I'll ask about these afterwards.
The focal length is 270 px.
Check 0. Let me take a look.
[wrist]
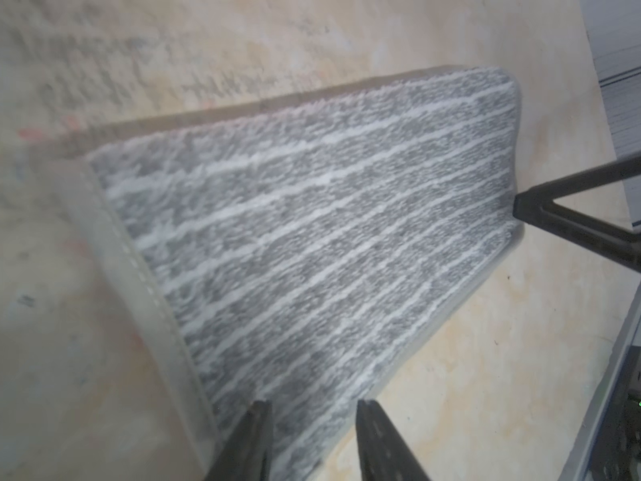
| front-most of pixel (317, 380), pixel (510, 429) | pixel (317, 380) |
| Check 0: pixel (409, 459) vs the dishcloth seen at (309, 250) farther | dishcloth seen at (309, 250) |
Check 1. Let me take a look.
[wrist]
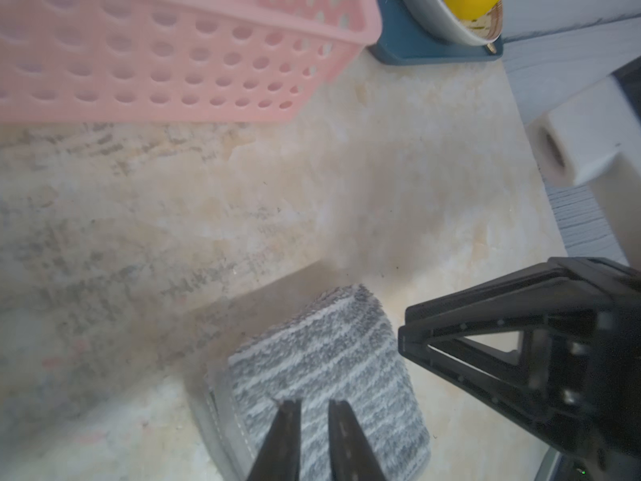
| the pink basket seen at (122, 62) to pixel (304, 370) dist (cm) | 15.4 |
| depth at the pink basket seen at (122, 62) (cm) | 10.0 |
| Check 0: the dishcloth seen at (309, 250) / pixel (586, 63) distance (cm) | 50.4 |
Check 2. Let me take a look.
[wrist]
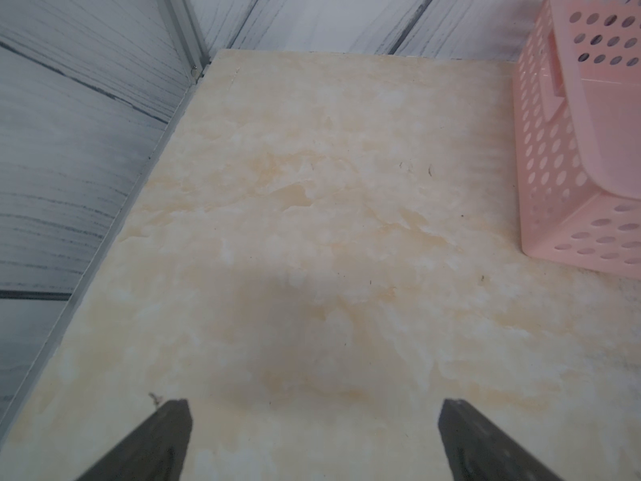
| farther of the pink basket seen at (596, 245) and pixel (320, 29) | pixel (320, 29) |
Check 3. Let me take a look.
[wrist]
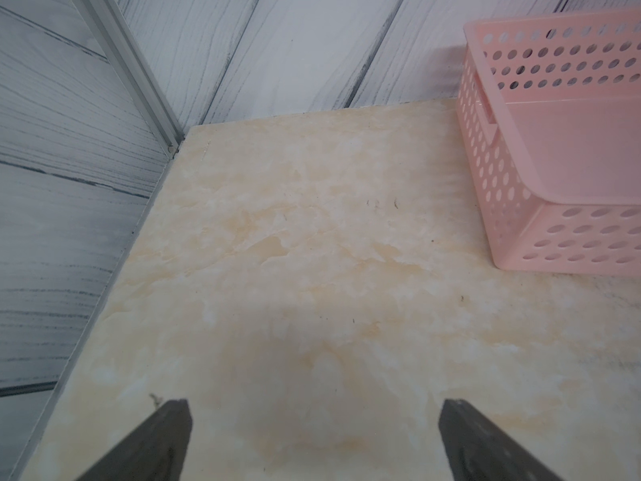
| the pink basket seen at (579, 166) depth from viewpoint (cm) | 27.7 |
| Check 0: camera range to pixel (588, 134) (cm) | 36.7 |
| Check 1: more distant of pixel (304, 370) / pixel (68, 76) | pixel (304, 370) |
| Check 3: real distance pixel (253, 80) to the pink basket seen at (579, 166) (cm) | 38.6 |
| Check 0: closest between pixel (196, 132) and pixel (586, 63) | pixel (196, 132) |
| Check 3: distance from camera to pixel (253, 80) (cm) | 38.1 |
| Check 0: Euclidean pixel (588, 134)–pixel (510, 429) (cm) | 36.3 |
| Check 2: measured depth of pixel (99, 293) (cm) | 20.5 |
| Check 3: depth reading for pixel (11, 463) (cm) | 21.3 |
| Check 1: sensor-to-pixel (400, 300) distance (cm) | 23.3 |
